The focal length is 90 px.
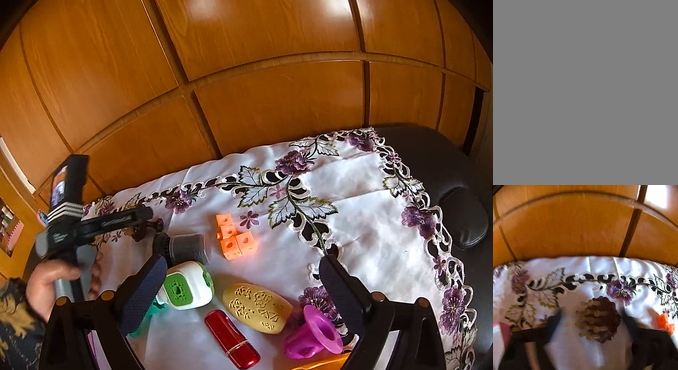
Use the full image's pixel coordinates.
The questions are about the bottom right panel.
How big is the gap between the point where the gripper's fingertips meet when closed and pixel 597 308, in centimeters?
2.8

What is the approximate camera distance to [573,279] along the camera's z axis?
0.177 meters

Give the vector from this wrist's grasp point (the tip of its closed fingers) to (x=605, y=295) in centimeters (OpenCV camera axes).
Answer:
(2.8, -1.2, 3.2)

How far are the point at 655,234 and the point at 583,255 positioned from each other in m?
0.258

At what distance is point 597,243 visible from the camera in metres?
0.240

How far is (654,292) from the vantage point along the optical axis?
164 millimetres

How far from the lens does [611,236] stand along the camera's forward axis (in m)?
0.220

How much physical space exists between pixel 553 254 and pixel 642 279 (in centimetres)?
26.5

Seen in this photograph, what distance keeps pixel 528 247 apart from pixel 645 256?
0.405 metres

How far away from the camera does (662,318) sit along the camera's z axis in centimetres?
11.5

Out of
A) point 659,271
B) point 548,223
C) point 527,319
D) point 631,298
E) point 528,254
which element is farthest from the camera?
point 528,254

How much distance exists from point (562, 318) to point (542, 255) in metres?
0.215

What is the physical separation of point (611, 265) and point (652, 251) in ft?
0.683

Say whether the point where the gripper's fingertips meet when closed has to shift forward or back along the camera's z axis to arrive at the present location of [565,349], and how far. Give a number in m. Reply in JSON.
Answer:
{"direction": "back", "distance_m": 0.028}

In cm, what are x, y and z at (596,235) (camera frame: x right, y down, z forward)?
(2.9, -11.5, 22.0)

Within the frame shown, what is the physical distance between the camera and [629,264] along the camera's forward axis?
213mm

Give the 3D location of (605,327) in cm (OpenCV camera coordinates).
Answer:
(2.2, 5.6, 8.5)

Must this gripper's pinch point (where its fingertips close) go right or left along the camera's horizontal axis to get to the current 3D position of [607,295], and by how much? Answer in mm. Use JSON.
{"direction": "right", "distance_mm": 32}

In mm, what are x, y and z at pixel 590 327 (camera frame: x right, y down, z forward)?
(5, 57, 90)

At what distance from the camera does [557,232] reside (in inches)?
7.96

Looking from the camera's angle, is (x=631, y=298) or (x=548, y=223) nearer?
(x=631, y=298)

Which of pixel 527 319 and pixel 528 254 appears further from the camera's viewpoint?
pixel 528 254

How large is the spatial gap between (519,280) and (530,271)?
0.035 meters

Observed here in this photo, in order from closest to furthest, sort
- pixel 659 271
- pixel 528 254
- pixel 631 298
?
pixel 631 298 < pixel 659 271 < pixel 528 254

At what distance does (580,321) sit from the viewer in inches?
5.03

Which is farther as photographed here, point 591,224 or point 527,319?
point 591,224

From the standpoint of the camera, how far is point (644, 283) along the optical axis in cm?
17.7
